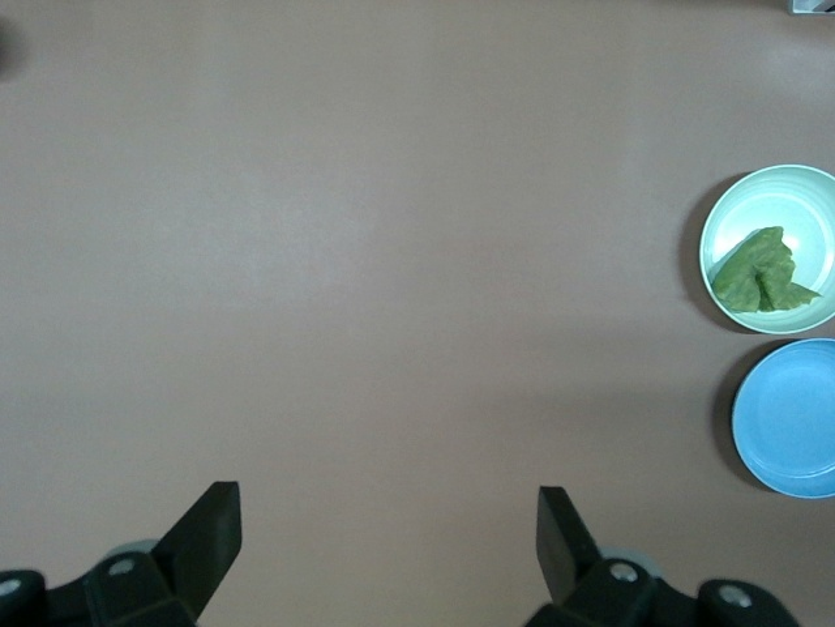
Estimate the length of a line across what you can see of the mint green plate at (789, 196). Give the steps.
Physical span ≈ 19.5 cm
Edges: (767, 167), (767, 332)
Apparent span = 332 - 167 = 165 px
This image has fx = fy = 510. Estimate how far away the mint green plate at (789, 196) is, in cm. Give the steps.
Depth = focal length * physical span / apparent span = 510 * 19.5 / 165 = 60.3 cm
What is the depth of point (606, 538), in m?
0.65
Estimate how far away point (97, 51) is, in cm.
60.7
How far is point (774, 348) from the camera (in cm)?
62.8
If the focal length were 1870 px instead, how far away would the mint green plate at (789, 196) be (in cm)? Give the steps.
Depth = focal length * physical span / apparent span = 1870 * 19.5 / 165 = 221.0 cm
